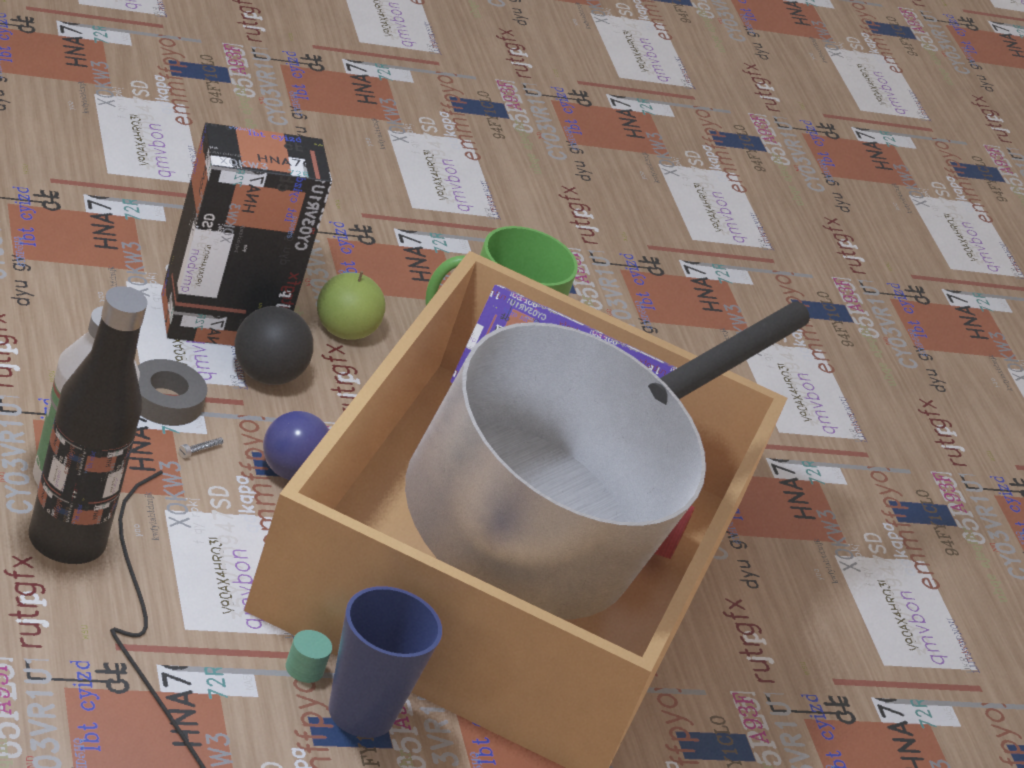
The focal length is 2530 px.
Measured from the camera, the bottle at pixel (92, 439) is 1.83 m away.
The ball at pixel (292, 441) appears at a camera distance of 2.02 m.
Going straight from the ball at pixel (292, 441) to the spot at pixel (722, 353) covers 0.35 m.
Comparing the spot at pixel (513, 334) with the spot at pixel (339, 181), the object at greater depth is the spot at pixel (339, 181).
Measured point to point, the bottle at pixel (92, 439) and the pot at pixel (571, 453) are 0.40 m apart.
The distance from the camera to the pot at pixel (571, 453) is 2.02 m.
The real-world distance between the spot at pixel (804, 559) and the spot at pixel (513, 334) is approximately 0.40 m.
